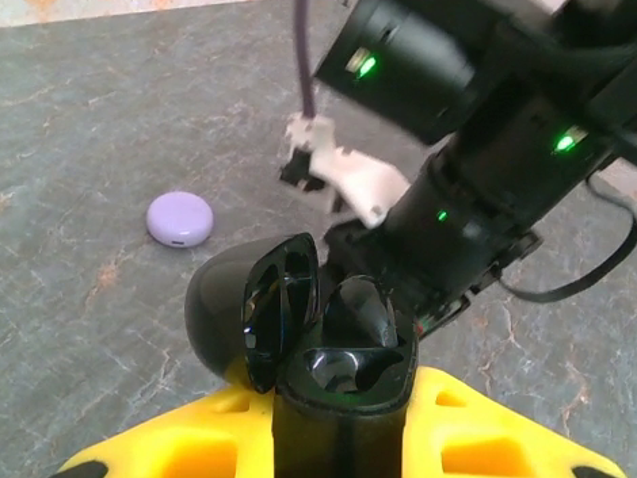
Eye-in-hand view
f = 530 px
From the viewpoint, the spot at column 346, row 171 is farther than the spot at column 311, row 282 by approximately 186 mm.
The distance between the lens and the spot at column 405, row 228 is 257 mm.
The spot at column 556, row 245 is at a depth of 530 mm.
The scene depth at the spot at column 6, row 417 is 293 mm.
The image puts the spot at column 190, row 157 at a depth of 477 mm.
